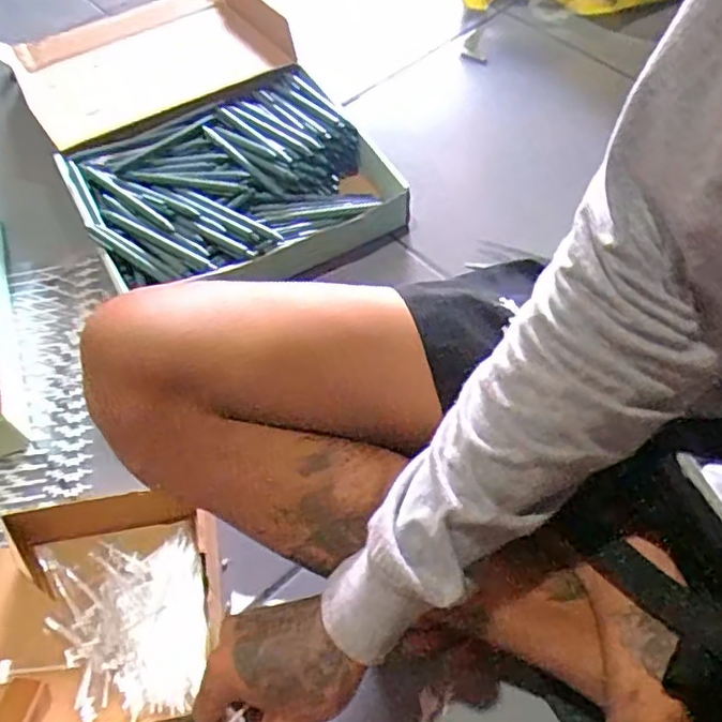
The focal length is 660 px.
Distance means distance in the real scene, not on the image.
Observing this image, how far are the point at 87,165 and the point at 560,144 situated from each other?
2.038ft

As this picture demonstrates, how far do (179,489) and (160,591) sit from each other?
15.3cm

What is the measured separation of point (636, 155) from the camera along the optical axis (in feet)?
0.978

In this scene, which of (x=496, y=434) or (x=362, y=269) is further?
(x=362, y=269)

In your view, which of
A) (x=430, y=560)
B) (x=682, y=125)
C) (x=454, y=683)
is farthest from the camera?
(x=454, y=683)

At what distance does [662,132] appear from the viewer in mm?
283

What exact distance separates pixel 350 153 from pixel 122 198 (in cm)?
24.0

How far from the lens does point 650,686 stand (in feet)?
1.174

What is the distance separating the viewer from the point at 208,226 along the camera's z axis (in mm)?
669

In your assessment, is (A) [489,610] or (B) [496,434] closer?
(B) [496,434]

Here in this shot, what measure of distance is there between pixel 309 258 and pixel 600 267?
384 mm

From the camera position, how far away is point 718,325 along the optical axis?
0.309m

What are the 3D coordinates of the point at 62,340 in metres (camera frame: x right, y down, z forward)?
(-0.287, -0.020, 0.639)

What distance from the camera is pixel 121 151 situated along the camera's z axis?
0.708m

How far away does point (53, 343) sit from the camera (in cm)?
63.9

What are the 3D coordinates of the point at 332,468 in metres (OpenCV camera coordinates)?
(-0.017, 0.066, 0.407)

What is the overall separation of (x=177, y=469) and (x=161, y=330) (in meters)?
0.085

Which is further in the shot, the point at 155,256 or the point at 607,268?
the point at 155,256

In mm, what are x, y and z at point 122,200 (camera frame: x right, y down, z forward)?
(-242, -163, 675)

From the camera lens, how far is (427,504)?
35.7cm

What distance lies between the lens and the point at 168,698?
1.552 feet

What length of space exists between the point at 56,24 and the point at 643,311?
96.1 cm

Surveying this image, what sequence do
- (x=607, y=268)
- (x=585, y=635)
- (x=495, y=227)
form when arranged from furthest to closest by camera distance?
1. (x=495, y=227)
2. (x=585, y=635)
3. (x=607, y=268)
